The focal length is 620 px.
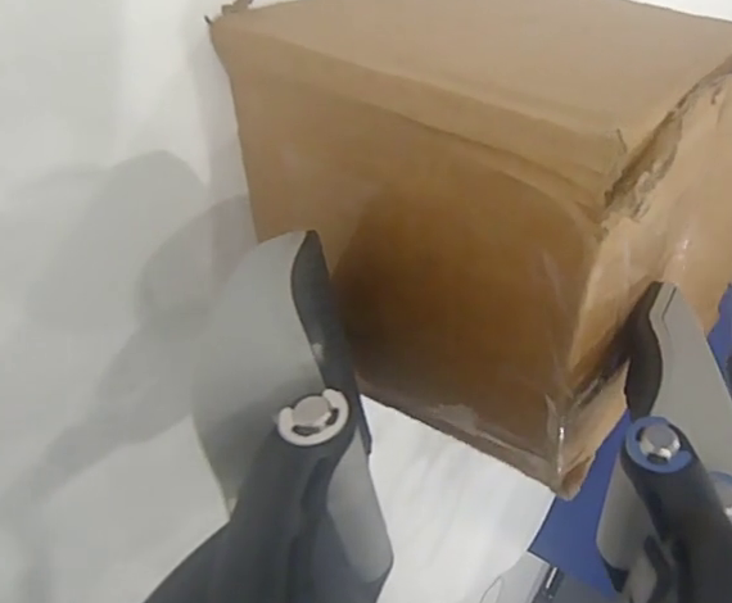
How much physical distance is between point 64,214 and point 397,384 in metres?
0.066

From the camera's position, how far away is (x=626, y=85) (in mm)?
92

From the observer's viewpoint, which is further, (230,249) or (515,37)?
(230,249)

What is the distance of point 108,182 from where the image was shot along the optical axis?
0.115 metres

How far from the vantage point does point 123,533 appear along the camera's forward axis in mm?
150

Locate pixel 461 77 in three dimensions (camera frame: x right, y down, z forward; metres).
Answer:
(0.015, -0.035, 0.094)

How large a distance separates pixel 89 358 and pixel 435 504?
0.224 meters

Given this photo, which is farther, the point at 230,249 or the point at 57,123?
the point at 230,249

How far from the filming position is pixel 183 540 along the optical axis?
0.546ft

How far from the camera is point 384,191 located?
4.14 inches

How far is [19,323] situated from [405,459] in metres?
0.173

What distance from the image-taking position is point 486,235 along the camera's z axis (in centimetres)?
9.5

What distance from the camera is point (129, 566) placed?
154 millimetres

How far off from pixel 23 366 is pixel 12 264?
0.063 ft

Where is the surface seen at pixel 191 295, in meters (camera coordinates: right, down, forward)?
(-0.036, -0.001, 0.139)

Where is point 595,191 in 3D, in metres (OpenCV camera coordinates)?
(0.031, -0.015, 0.081)

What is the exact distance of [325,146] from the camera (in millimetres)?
110

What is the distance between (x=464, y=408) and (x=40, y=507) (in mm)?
84

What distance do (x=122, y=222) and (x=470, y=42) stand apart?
70 millimetres

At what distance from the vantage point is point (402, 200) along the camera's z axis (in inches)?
4.08
